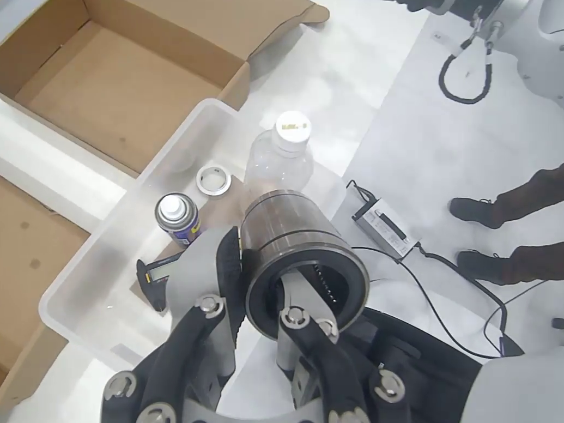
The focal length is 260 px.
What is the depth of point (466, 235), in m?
1.135
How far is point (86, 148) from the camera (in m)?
0.339
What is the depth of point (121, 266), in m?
0.344
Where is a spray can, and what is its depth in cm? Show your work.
Position in the image: (176, 212)
Endpoints: (166, 231), (194, 202)
Size in the image = sqrt((194 - 166)^2 + (231 - 202)^2) = 40 px
Real size ≈ 4.1 cm
Distance = focal length * real size / size in the image = 260 * 4.1 / 40 = 26.6 cm
